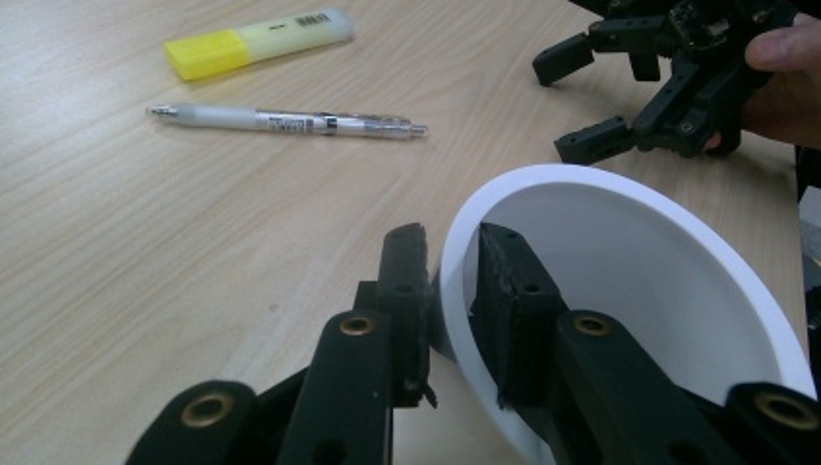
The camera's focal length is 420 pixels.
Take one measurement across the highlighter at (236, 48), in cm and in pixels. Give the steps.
Actual span ≈ 11.7 cm
Edges: (171, 62), (351, 24)
Span in pixels = √((351 − 171)² + (62 − 24)²) = 184 px
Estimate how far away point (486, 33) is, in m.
0.342
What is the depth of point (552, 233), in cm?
12.0
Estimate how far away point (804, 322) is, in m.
0.230
